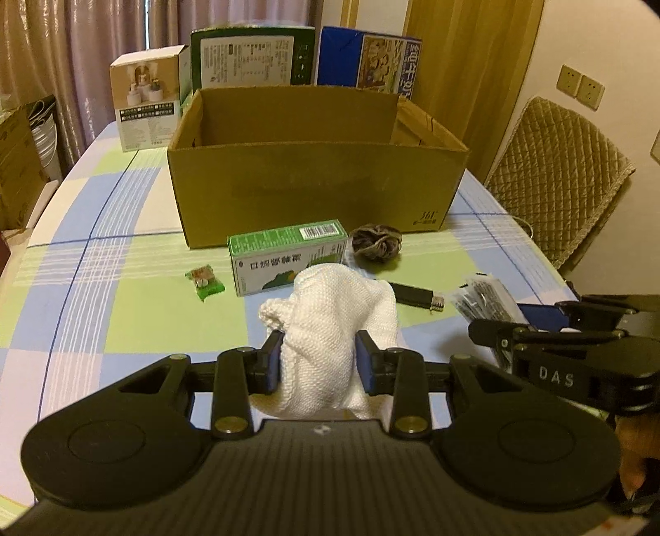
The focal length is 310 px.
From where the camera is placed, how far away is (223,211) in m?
0.312

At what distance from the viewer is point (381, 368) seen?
0.330 feet

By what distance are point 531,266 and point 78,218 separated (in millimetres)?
687

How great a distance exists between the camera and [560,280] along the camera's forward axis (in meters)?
0.376

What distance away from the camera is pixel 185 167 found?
265 millimetres

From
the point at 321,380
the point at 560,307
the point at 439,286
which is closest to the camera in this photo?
the point at 321,380

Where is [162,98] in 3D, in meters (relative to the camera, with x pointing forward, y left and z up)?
(0.438, 0.285, 0.291)

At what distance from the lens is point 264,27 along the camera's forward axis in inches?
14.76

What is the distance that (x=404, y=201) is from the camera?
35.9 centimetres

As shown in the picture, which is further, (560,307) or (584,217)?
(584,217)

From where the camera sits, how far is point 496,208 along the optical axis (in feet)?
1.603

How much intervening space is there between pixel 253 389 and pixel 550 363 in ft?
0.424

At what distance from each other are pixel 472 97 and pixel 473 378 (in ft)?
3.261

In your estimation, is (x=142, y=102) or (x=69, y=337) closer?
(x=69, y=337)

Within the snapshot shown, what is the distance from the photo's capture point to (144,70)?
38.7cm

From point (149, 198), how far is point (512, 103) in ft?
3.650

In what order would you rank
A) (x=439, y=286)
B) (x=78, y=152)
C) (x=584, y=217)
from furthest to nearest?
(x=78, y=152)
(x=584, y=217)
(x=439, y=286)

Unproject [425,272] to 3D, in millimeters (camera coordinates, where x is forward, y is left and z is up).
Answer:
(358, -125, -13)

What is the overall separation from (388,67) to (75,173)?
663mm

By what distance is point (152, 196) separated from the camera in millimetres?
405

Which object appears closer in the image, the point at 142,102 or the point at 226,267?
the point at 226,267

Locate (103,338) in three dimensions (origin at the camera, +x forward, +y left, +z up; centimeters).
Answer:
(24.3, 21.7, -7.6)

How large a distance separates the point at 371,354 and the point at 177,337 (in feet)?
0.720
